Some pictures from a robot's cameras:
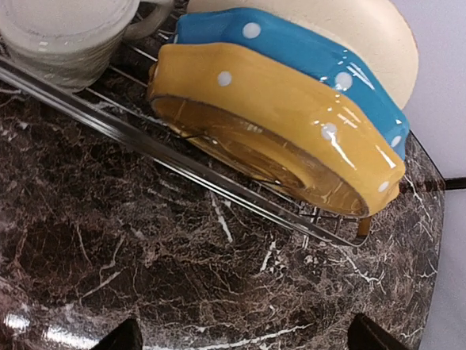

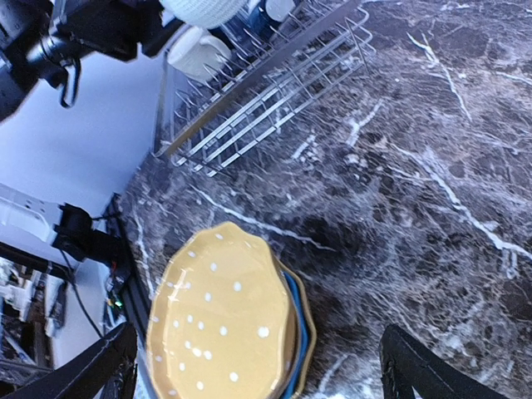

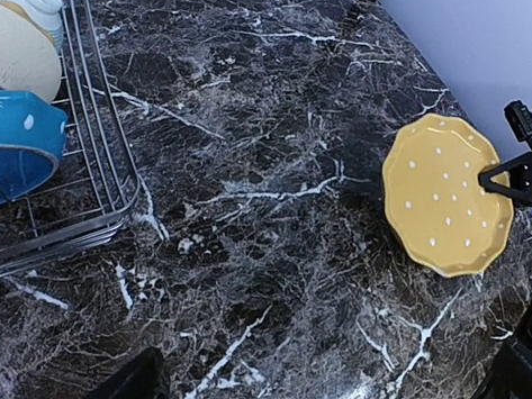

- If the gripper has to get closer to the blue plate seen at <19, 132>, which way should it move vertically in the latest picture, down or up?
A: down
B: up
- B
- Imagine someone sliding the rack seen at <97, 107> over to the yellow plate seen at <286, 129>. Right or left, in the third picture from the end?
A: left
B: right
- B
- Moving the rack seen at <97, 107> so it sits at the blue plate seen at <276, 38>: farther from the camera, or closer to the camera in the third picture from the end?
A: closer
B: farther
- A
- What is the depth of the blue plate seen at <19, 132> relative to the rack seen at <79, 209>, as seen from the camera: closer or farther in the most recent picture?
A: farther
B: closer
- B
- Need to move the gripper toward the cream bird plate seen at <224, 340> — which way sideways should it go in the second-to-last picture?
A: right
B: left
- B
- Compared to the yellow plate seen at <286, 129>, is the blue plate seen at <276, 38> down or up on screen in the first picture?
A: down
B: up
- B
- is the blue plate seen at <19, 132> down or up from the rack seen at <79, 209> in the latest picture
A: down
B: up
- B
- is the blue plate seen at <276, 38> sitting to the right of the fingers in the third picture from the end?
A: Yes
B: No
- A
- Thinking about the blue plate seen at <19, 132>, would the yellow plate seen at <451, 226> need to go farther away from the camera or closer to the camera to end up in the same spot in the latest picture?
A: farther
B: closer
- B
